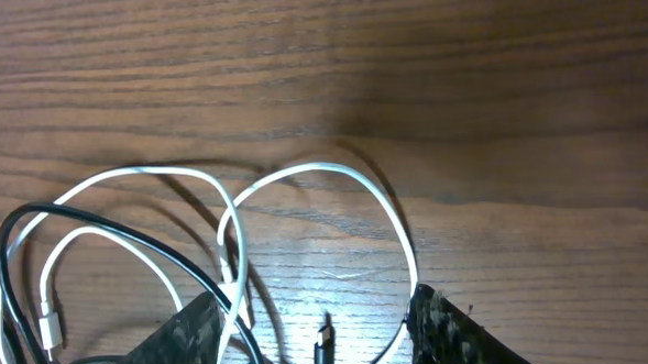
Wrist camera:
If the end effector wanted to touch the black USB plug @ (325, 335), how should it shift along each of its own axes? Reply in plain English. Approximately 9 millimeters to the right, 58 millimeters down and 54 millimeters forward.
